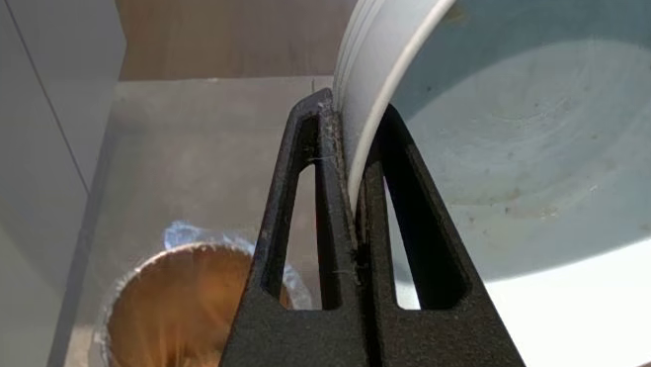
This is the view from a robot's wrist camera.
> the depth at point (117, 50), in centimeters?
109.7 cm.
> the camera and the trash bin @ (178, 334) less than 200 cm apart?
Yes.
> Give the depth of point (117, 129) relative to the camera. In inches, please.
45.5 in.
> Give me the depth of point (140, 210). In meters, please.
1.050 m.
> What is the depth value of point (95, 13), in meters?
0.980 m.
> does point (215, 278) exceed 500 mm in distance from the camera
Yes.
